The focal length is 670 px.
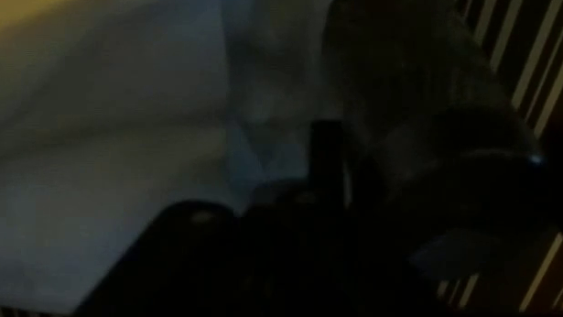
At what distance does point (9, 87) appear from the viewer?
12.4 cm

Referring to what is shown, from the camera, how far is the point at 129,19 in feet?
0.40

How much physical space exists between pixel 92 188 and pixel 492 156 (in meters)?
0.09

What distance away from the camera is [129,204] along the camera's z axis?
0.527 feet

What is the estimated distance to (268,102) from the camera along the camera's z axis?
0.645 ft

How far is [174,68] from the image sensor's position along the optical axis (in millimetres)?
137

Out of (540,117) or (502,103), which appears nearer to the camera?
(502,103)

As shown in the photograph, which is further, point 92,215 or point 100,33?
point 92,215

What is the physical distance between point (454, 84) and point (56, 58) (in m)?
0.08

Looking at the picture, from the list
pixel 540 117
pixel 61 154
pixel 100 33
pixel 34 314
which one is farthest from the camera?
pixel 34 314

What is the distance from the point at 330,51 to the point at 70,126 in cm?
7.0

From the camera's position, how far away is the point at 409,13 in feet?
0.56

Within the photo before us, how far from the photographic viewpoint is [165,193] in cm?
16.0

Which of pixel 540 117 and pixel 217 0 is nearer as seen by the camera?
pixel 217 0

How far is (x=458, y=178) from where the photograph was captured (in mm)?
135

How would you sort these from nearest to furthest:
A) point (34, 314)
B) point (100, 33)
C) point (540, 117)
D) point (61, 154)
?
point (100, 33) < point (61, 154) < point (540, 117) < point (34, 314)

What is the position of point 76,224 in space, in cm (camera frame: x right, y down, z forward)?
(-4.8, 1.5, 16.2)

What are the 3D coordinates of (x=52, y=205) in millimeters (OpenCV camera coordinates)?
(-52, 10, 158)

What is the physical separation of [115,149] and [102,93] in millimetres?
18

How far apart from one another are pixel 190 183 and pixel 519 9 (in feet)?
0.41

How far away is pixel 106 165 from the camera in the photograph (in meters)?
0.15

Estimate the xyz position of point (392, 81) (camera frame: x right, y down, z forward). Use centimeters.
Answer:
(2.6, -1.8, 15.4)
